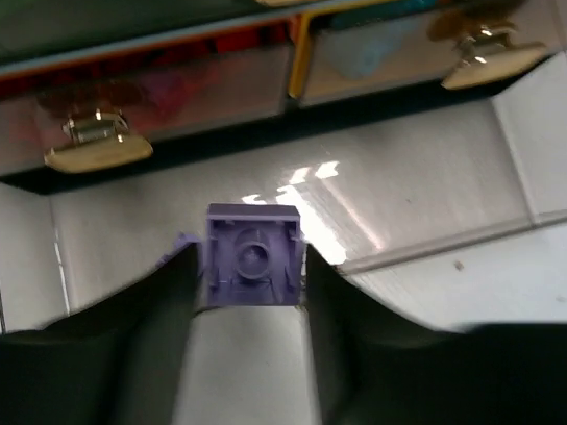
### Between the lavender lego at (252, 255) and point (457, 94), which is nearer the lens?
The lavender lego at (252, 255).

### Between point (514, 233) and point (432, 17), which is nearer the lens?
Point (432, 17).

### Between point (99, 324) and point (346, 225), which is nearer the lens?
Point (99, 324).

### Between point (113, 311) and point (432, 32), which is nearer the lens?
Point (113, 311).

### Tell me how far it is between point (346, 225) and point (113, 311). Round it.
Around 8 inches.

